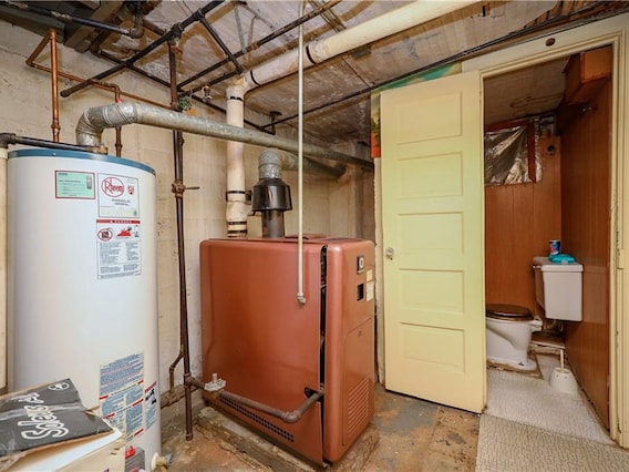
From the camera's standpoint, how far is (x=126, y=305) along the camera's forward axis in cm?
116

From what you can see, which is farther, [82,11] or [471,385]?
[471,385]

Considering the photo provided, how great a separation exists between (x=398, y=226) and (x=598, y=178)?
120 centimetres

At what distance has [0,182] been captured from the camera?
1.03 metres

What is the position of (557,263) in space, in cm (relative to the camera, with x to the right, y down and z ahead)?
(183, 20, 215)

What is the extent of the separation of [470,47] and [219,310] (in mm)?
2119

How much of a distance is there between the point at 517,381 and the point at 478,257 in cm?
114

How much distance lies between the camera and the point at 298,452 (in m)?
1.41

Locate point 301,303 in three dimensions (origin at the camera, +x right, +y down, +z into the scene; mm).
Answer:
(-56, 310, 1352)

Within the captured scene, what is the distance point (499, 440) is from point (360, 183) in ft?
8.58

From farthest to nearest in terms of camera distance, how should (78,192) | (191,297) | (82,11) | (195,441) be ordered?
(191,297), (195,441), (82,11), (78,192)

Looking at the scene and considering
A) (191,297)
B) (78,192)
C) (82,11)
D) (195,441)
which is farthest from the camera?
(191,297)

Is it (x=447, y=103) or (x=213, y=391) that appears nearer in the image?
(x=213, y=391)

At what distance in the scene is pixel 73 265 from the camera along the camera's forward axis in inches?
41.0

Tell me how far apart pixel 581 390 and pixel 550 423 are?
1.86ft

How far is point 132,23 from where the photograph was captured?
1.45 metres

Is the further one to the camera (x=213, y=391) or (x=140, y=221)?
(x=213, y=391)

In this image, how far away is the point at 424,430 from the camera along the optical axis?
1674 mm

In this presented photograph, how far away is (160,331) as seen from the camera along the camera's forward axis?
185cm

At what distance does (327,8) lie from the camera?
1.30 metres

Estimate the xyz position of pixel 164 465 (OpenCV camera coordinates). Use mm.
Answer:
(-687, 1057, 1359)

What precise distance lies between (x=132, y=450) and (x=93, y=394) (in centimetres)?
29

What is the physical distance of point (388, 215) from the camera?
6.80ft
